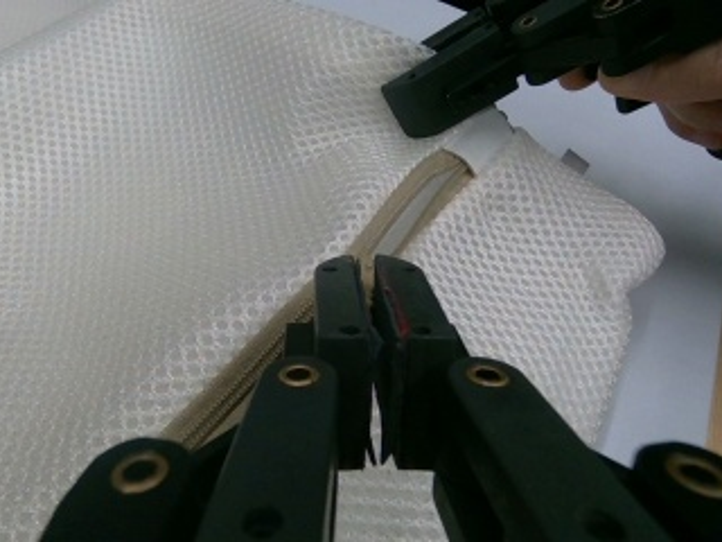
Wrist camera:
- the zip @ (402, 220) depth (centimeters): 17.2
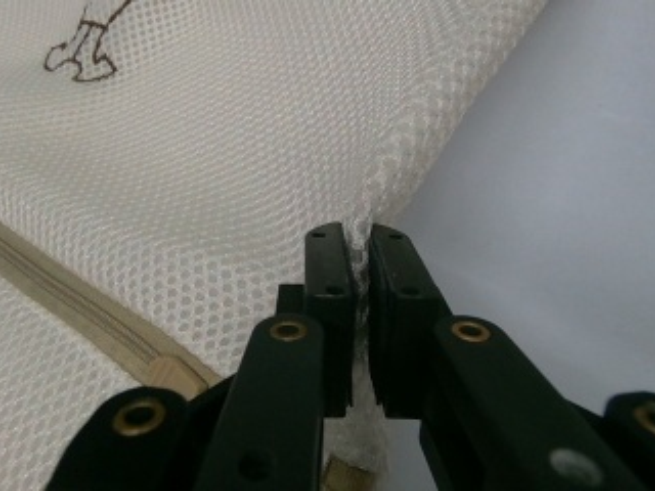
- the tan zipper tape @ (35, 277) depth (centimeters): 14.7
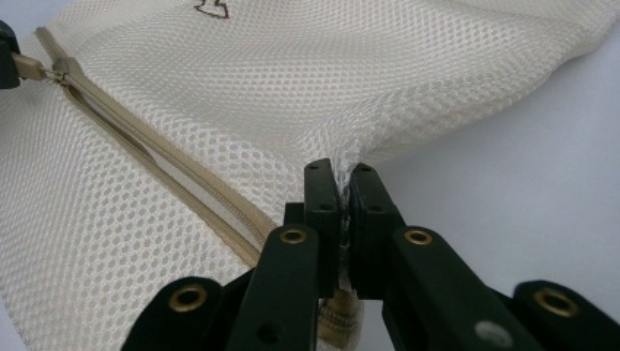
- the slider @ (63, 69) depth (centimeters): 18.5
